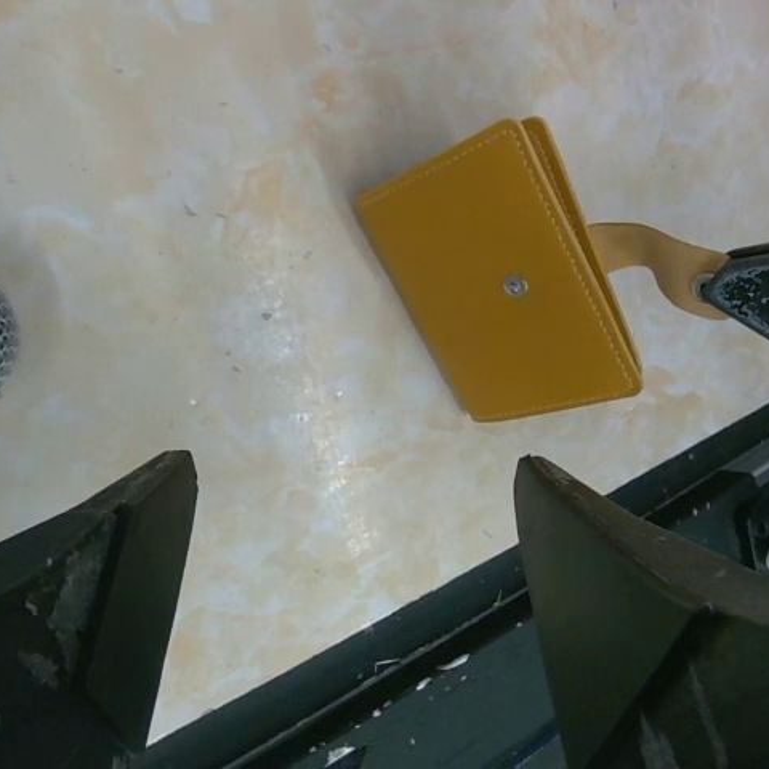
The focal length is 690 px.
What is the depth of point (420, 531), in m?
0.293
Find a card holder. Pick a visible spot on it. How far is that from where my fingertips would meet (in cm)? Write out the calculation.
Where the fingertips would meet: at (349, 475), depth: about 14.9 cm
Card holder: at (486, 244), depth: about 23.6 cm
Ahead = object depth - fingertip depth = 23.6 - 14.9 = 8.7 cm
Right of the fingertips: about 4.7 cm
Down from the fingertips: about -6.7 cm
Total distance = sqrt(ahead^2 + right^2 + down^2) = sqrt(8.7^2 + 4.7^2 + (-6.7)^2) = 11.9 cm
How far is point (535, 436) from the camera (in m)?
0.316
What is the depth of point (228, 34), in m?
0.244
